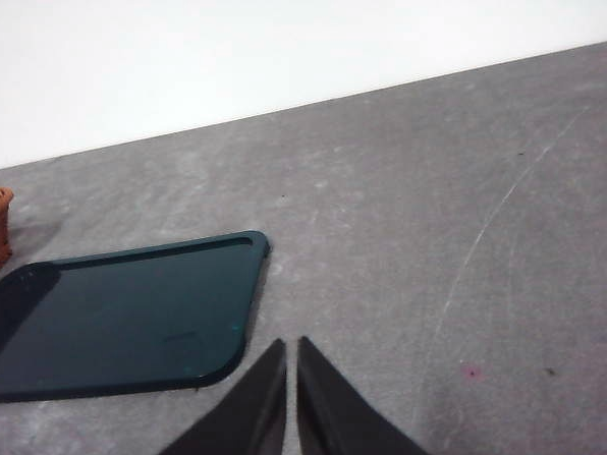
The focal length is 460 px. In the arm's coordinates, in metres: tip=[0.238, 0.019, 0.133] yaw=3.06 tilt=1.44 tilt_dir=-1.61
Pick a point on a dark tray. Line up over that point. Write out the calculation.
Dark tray: at (108, 316)
Spot straight below the gripper: below the image
Error right in the image ≈ -0.176 m
Error up in the image ≈ 0.194 m
Image right, in the arm's axes = (cos(yaw), sin(yaw)) = (cos(3.06), sin(3.06)) = (-0.997, 0.082)
Image up, in the arm's axes = (-sin(yaw), cos(yaw)) = (-0.082, -0.997)
Move = error right × image right + error up × image up = -0.176 × (-0.997, 0.082) + 0.194 × (-0.082, -0.997) = (0.160, -0.208) m
Target = tip + move = (0.238, 0.019) + (0.160, -0.208) = (0.398, -0.189) m
Distance to move = √(0.160² + (-0.208)²) = 0.262 m
Lined up to begin with (within 0.02 m)? 0.262 ≥ 0.02, so no
